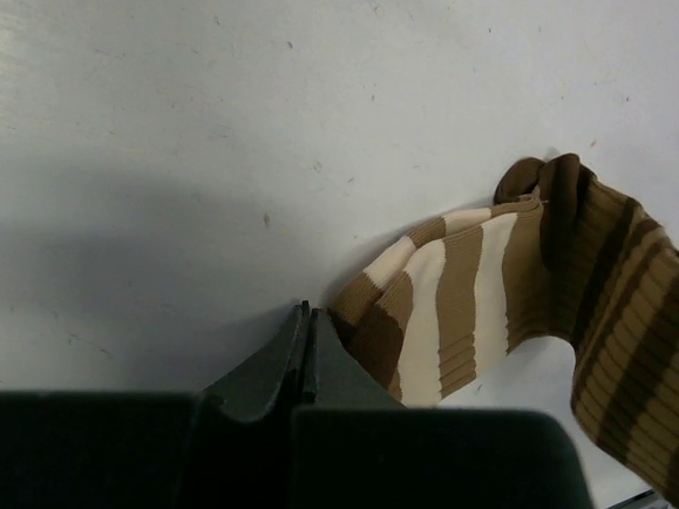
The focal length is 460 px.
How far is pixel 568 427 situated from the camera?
303mm

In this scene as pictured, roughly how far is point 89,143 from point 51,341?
0.048 meters

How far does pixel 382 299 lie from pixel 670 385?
0.103 m

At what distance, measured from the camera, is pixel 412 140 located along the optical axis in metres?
0.168

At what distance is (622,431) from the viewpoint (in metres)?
0.172

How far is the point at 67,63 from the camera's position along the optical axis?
0.100 m

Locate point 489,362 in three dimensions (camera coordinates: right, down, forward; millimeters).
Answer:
(69, 50, 213)

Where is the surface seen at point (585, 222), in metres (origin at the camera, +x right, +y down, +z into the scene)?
(0.111, -0.014, 0.207)

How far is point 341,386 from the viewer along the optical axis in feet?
0.271

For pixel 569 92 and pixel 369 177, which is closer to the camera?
pixel 369 177

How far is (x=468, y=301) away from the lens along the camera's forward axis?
7.54 inches

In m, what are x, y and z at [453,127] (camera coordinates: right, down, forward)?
(0.044, -0.049, 0.179)

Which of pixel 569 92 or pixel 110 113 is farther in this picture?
pixel 569 92

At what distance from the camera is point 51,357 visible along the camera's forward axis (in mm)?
107

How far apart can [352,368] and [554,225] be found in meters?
0.157

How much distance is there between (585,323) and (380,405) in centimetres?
16.8

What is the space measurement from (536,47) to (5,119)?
0.201 metres

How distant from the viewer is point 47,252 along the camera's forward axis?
10.3cm

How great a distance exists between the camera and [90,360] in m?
0.113

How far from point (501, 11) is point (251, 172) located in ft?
0.420

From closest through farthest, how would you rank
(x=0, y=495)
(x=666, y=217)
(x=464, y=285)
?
(x=0, y=495)
(x=464, y=285)
(x=666, y=217)

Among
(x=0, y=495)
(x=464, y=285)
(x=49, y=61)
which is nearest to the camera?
(x=0, y=495)

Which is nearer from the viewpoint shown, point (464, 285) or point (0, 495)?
point (0, 495)
